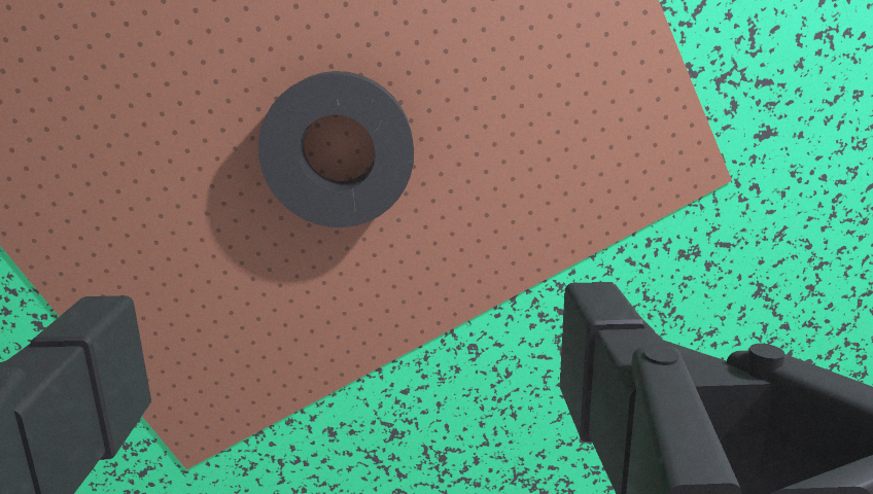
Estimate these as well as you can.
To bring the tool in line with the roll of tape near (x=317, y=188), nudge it left.
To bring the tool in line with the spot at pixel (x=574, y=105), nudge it right.
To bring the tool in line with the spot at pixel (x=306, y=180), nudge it left.
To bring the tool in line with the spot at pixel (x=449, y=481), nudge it right.
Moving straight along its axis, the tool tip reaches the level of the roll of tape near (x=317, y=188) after 16.1 cm.
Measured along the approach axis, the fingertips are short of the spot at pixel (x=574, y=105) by 18.3 cm.
